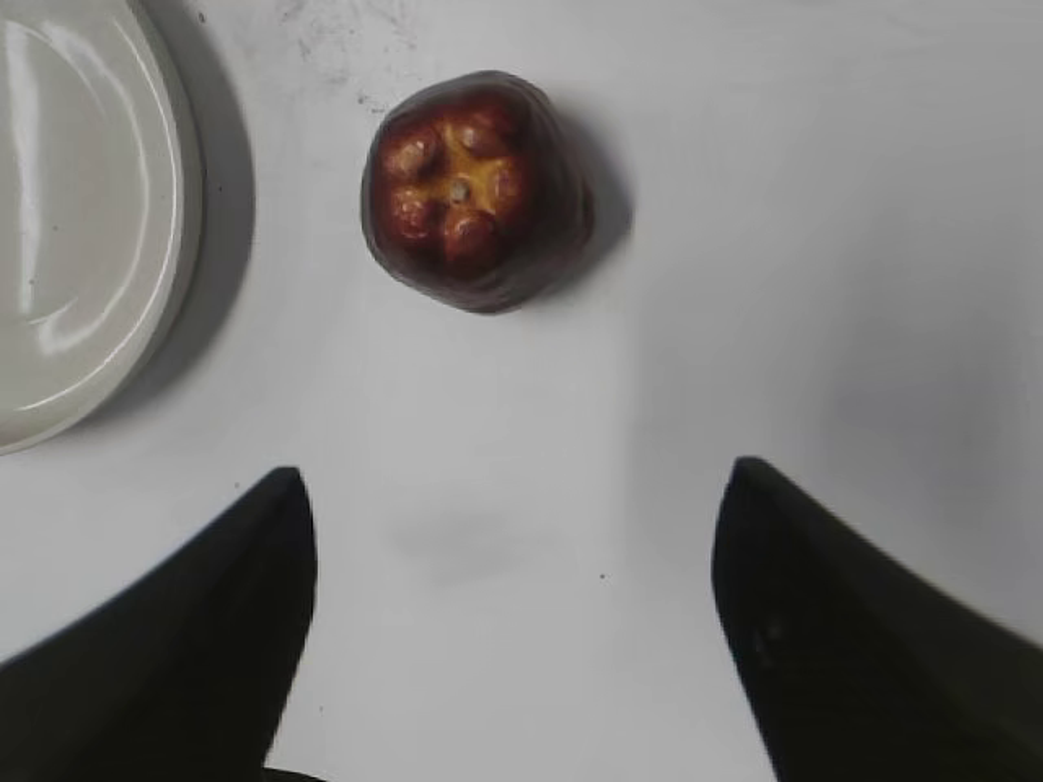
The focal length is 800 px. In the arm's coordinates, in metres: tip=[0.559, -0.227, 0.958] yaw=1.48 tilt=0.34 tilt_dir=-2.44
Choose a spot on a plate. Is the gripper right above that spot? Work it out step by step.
Plate: at (100, 155)
Where the gripper would land: (624, 346)
Error right in the picture ≈ -0.188 m
Error up in the picture ≈ 0.066 m
Picture right, in the arm's axes = (cos(yaw), sin(yaw)) = (cos(1.48), sin(1.48)) = (0.091, 0.996)
Picture up, in the arm's axes = (-sin(yaw), cos(yaw)) = (-0.996, 0.091)
Move = error right × picture right + error up × picture up = -0.188 × (0.091, 0.996) + 0.066 × (-0.996, 0.091) = (-0.083, -0.181) m
Target = tip + move = (0.559, -0.227) + (-0.083, -0.181) = (0.476, -0.408) m
Length of the move = √((-0.083)² + (-0.181)²) = 0.199 m
Lined up (within 0.02 m)? 0.199 ≥ 0.02, so no
